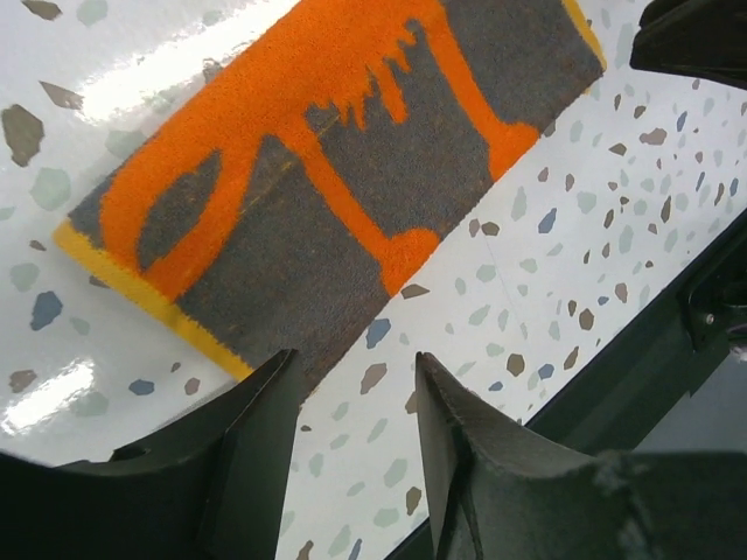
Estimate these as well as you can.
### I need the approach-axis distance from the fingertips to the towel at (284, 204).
Approx. 7.4 cm

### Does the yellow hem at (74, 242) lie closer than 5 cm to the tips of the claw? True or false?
False

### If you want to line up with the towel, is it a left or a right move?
Left

